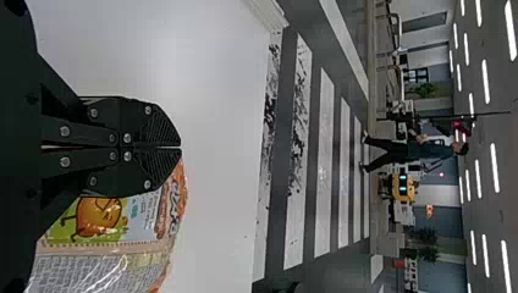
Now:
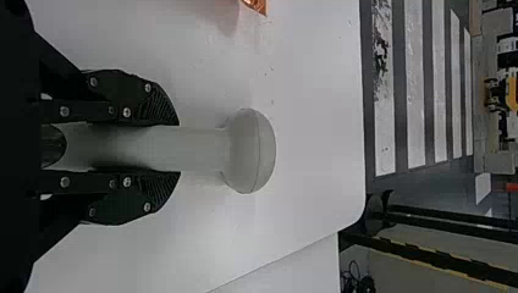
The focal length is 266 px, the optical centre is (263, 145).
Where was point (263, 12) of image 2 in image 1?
out of view
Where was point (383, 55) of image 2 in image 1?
[299, 154]
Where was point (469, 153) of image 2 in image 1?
[366, 236]
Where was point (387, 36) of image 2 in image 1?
[304, 137]
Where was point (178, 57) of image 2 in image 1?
out of view
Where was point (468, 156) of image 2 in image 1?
[365, 239]
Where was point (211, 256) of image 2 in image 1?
out of view
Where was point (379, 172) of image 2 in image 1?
[287, 265]
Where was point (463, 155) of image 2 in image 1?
[361, 239]
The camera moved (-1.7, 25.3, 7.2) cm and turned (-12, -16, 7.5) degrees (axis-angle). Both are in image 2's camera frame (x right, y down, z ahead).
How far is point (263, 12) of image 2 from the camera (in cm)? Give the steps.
Same point in image 1: out of view, so can't triangulate
Estimated depth ~ 25.0 cm
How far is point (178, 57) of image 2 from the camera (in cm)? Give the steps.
Same point in image 1: out of view, so can't triangulate
Estimated depth ~ 22.3 cm
